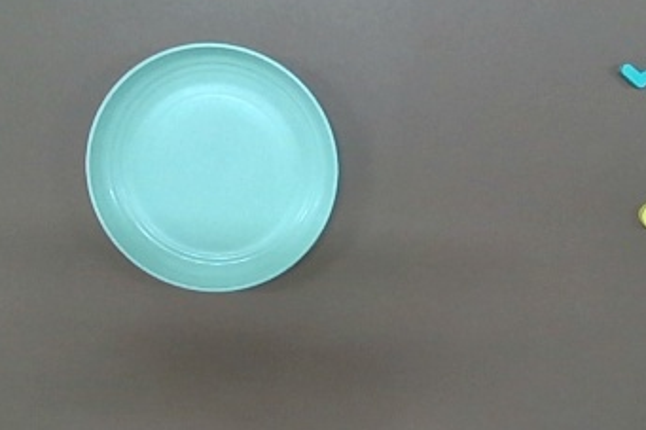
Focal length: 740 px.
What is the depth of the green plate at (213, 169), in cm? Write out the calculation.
Actual size ≈ 20.0 cm
Edge pixels: (86, 168), (340, 168)
Size in pixels = 340 − 86 = 254 px
Depth = focal length × actual size ÷ size in pixels = 740 × 20.0 ÷ 254 = 58.3 cm
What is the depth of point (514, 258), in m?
0.632
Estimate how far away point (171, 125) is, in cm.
59.1
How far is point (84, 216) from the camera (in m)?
0.609
